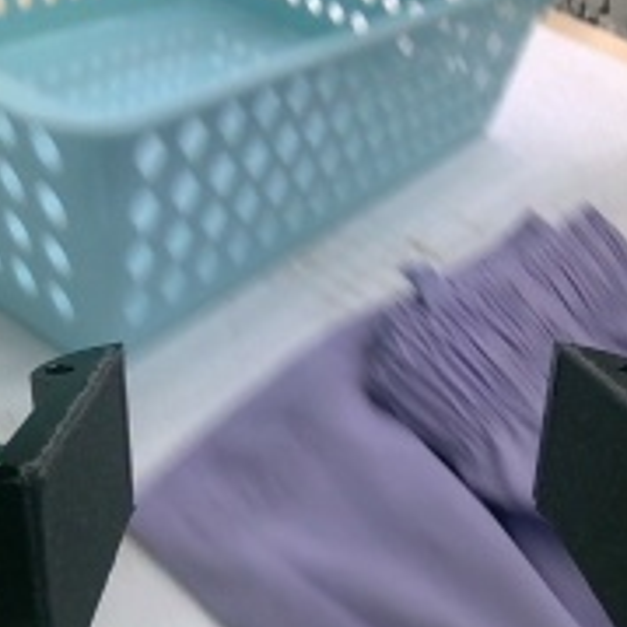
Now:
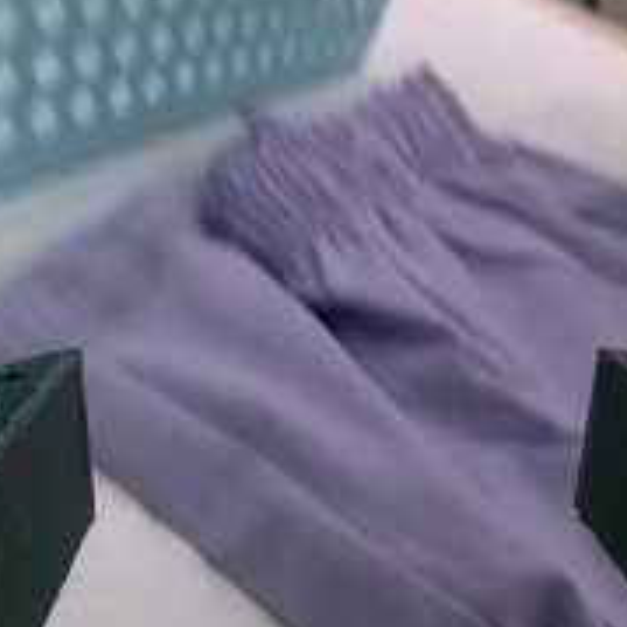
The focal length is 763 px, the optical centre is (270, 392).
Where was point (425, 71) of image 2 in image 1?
[588, 212]
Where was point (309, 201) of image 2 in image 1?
[482, 379]
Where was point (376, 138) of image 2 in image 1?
[543, 295]
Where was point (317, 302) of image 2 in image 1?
[495, 503]
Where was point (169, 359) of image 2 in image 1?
[347, 564]
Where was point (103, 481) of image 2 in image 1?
out of view
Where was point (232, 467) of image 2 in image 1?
out of view
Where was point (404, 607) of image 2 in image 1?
out of view
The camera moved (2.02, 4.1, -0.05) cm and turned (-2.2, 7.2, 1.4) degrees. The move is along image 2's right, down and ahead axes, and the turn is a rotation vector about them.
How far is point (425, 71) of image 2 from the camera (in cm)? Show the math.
In image 1: (588, 212)
Lens distortion: small
With the camera's turn undone = (588, 212) rotated by (2.2, -7.2, -1.4) degrees = (478, 183)
Parallax in y = 183 - 71 = 112 px
Pixels from centre = 183 - 392 = -209 px
Depth = (focal length · move down - pixels from centre · move ahead) / parallax = (763 · 4.1 - (-209) · (-0.05)) / 112 = (3128.3 - 10.45) / 112 = 3117.85 / 112 = 27.8 cm
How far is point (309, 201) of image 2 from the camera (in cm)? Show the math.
In image 1: (482, 379)
Lens distortion: small
With the camera's turn undone = (482, 379) rotated by (2.2, -7.2, -1.4) degrees = (381, 346)
Parallax in y = 346 - 201 = 145 px
Pixels from centre = 346 - 392 = -46 px
Depth = (focal length · move down - pixels from centre · move ahead) / parallax = (763 · 4.1 - (-46) · (-0.05)) / 145 = (3128.3 - 2.3) / 145 = 3126 / 145 = 21.6 cm
